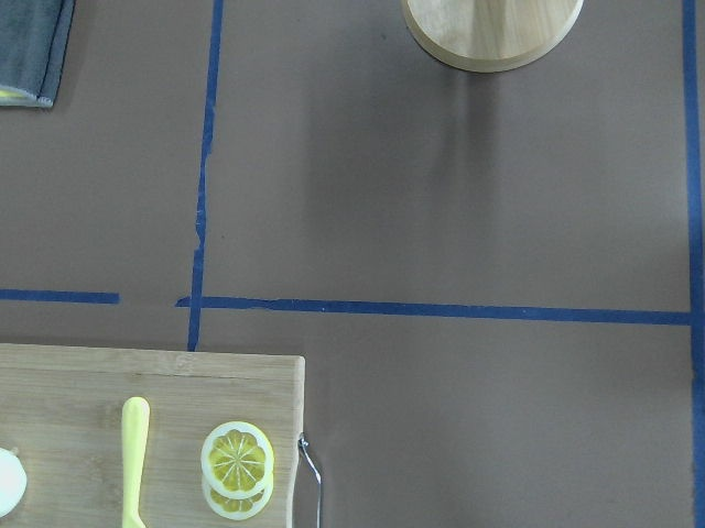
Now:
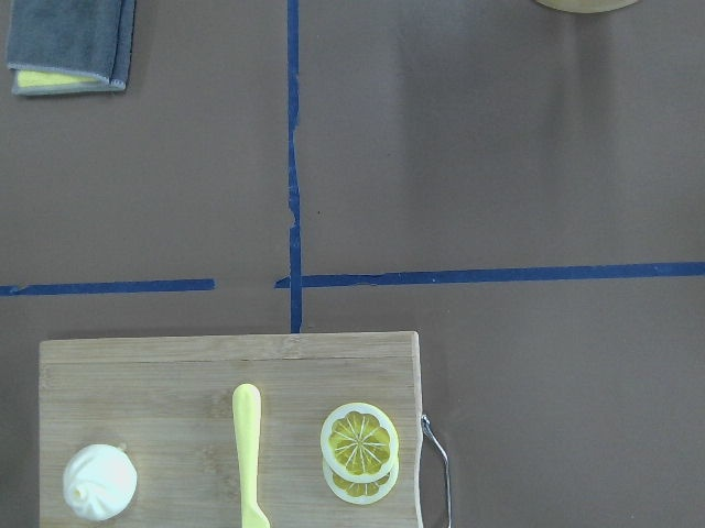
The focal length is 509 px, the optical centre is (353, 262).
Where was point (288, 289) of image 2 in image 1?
[187, 308]
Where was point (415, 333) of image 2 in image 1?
[301, 358]
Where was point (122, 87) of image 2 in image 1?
[49, 104]
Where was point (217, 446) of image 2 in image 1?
[105, 455]
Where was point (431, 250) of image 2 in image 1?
[323, 280]
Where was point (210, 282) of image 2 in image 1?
[115, 296]
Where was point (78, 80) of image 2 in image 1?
[7, 95]
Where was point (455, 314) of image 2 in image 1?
[340, 342]
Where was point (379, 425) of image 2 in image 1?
[257, 444]
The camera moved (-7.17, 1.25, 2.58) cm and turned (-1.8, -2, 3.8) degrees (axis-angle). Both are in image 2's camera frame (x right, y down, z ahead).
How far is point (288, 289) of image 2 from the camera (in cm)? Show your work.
Match in image 1: (187, 308)
Lens distortion: small
Without the rotation = (187, 308) rotated by (1.8, 2, -3.8) degrees = (210, 302)
Parallax in x = 210 − 288 = -78 px
Pixels from centre = 210 − 353 = -143 px
Depth = (focal length × move right − pixels from centre × move ahead) / parallax = (509 × (-7.17) − (-143) × 2.58) / (-78) = (-3649.53 − (-368.94)) / (-78) = -3280.59 / (-78) = 42.1 cm
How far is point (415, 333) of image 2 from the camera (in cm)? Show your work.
Match in image 1: (301, 358)
Lens distortion: small
Without the rotation = (301, 358) rotated by (1.8, 2, -3.8) degrees = (325, 344)
Parallax in x = 325 − 415 = -90 px
Pixels from centre = 325 − 353 = -28 px
Depth = (focal length × move right − pixels from centre × move ahead) / parallax = (509 × (-7.17) − (-28) × 2.58) / (-90) = (-3649.53 − (-72.24)) / (-90) = -3577.29 / (-90) = 39.7 cm
